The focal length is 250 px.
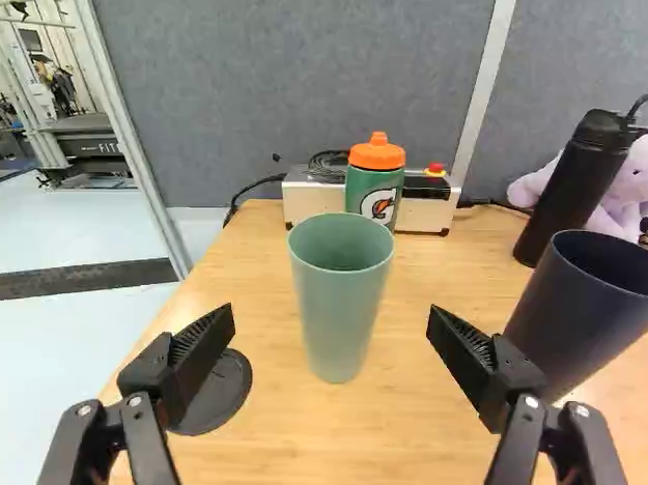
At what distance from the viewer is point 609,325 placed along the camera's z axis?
16.0 cm

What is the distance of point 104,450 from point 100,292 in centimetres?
165.2

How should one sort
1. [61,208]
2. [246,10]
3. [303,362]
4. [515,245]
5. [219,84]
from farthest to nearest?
[61,208] > [219,84] > [246,10] > [515,245] > [303,362]

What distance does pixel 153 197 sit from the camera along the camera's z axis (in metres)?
0.715

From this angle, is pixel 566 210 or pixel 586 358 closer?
pixel 586 358

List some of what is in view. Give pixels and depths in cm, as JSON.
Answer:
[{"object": "wooden table", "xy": [301, 440], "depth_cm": 22.0}, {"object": "black disc", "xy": [216, 393], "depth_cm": 25.7}, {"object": "pale green cup", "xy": [339, 295], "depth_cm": 18.0}, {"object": "dark cup", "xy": [582, 306], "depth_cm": 16.7}]

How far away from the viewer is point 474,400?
0.118 metres

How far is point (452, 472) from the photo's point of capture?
0.645 ft

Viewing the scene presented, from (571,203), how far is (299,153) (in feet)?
1.856

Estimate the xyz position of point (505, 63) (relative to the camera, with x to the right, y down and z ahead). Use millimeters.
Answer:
(398, -393, 536)

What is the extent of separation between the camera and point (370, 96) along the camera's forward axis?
59.0cm

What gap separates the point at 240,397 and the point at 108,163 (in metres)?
3.153

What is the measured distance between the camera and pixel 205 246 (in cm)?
82.6

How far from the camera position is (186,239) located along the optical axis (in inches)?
32.00

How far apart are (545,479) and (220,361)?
0.334 m

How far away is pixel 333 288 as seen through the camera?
17.6 centimetres

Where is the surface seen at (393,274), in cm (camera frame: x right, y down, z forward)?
(12.0, 5.5, 42.0)

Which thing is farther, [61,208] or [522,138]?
[61,208]
